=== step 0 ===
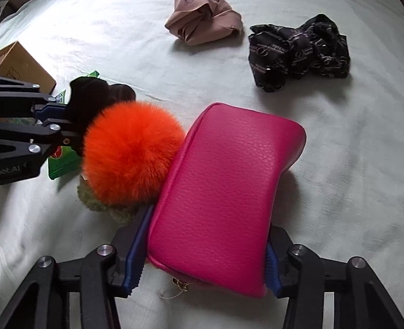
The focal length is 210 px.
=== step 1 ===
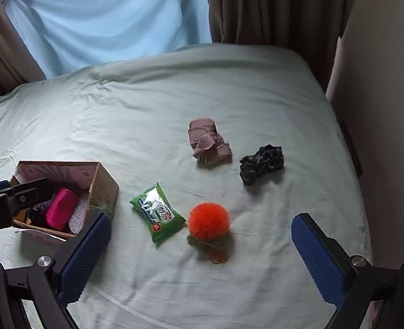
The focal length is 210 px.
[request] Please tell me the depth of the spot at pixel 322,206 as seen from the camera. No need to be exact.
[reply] Its depth is about 0.36 m.
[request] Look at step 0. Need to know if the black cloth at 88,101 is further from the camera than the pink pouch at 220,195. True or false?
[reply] true
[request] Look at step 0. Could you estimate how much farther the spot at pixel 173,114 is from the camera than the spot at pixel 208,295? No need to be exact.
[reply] 0.05 m, approximately.
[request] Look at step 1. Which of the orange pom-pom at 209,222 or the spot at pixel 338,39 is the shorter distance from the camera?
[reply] Looks like the orange pom-pom at 209,222.
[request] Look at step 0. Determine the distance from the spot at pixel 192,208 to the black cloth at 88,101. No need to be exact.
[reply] About 0.09 m.
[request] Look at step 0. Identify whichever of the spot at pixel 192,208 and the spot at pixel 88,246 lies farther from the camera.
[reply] I'd go with the spot at pixel 88,246.
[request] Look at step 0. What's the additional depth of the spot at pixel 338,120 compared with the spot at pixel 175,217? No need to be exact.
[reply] Approximately 0.04 m.
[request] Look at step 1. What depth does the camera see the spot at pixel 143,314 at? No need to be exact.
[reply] The spot at pixel 143,314 sits about 0.29 m away.
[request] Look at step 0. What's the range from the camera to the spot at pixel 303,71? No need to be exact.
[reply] Close to 0.14 m.
